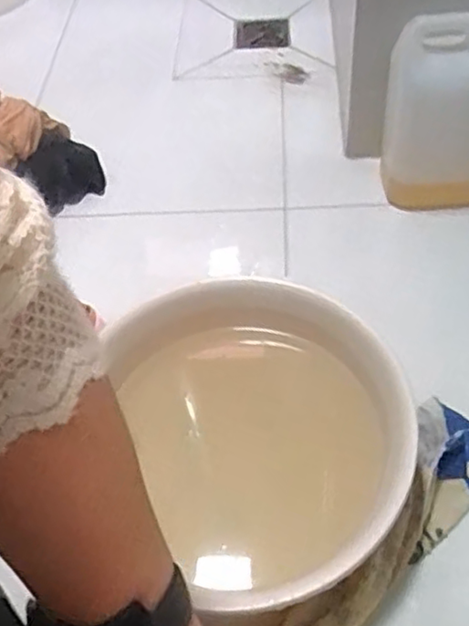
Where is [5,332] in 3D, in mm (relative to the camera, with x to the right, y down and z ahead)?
(-82, 7, 228)

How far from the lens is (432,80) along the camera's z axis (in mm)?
733

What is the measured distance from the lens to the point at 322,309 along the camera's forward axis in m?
0.589

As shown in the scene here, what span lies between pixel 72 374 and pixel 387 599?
1.319 ft

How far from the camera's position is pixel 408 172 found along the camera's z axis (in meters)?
0.825

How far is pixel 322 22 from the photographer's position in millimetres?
1076

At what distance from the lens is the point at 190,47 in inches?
46.50

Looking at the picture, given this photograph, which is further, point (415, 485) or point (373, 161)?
point (373, 161)

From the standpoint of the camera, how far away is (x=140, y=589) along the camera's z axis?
0.274 m

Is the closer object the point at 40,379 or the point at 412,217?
the point at 40,379

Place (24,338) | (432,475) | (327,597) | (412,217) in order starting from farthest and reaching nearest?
1. (412,217)
2. (432,475)
3. (327,597)
4. (24,338)

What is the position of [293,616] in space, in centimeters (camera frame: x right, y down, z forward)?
(4.8, 24.9, 51.3)

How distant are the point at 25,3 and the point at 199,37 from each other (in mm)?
392

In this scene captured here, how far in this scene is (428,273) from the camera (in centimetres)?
84.3

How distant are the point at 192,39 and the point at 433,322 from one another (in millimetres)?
714

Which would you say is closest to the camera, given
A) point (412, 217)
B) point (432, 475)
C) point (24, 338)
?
point (24, 338)

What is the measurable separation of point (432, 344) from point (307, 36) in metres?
0.591

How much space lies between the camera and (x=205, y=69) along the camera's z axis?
1135mm

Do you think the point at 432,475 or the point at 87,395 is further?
the point at 432,475

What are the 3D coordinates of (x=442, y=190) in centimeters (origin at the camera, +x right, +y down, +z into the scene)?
(27.3, -16.0, 82.3)

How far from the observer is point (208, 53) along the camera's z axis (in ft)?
3.785

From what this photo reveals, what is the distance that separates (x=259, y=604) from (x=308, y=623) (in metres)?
0.094

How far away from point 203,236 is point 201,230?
0.035 ft
